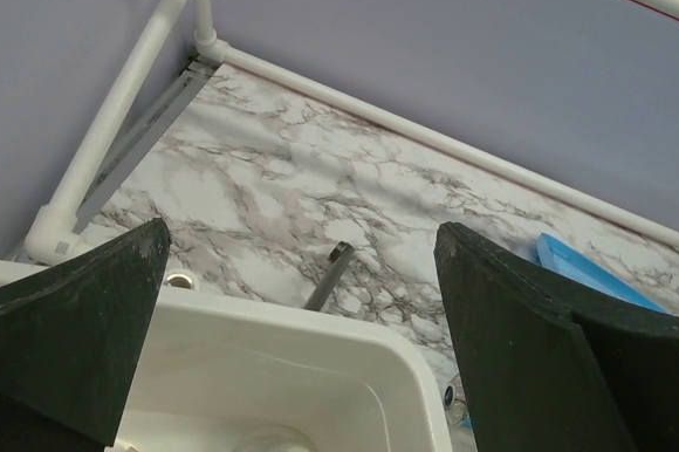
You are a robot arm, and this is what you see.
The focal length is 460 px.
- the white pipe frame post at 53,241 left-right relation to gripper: left
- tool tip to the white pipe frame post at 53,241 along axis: 139 millimetres
